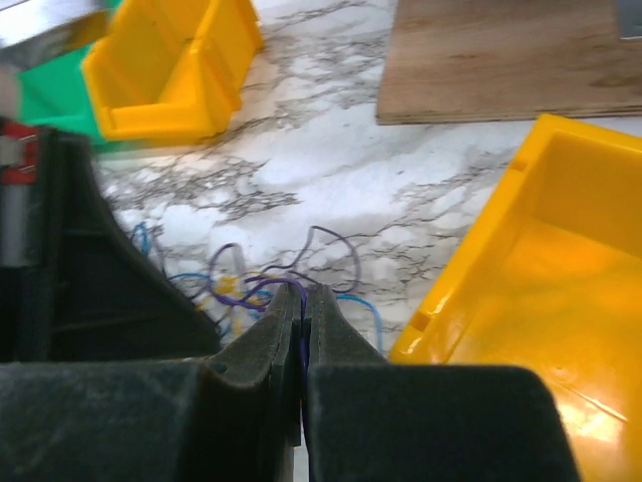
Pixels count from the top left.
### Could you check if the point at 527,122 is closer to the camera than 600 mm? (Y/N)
Y.

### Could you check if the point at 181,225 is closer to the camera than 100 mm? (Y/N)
N.

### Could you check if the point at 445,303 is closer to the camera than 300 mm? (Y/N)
Y.

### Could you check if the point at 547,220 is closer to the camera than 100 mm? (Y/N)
N.

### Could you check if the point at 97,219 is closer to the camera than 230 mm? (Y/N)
Y.

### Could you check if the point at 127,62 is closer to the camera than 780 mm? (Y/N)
Y.

